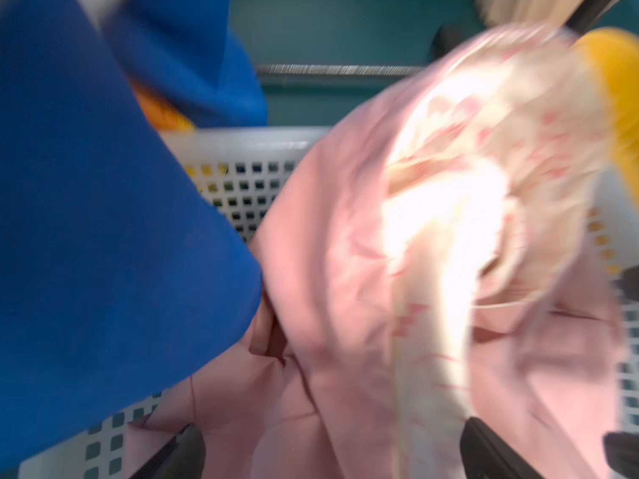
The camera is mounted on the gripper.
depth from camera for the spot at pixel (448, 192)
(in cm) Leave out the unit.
11.3
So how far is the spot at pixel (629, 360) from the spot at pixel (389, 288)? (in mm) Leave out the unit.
195
